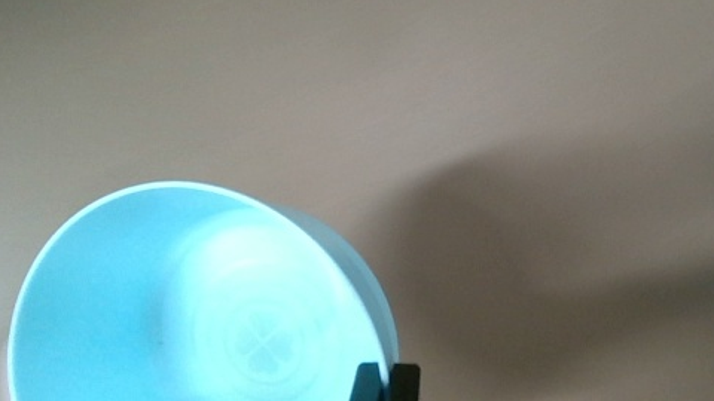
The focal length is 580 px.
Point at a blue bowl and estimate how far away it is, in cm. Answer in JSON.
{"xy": [192, 317], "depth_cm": 20.3}
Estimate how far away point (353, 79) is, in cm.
28.4
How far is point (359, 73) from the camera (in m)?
0.28
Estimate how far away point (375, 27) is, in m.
0.28
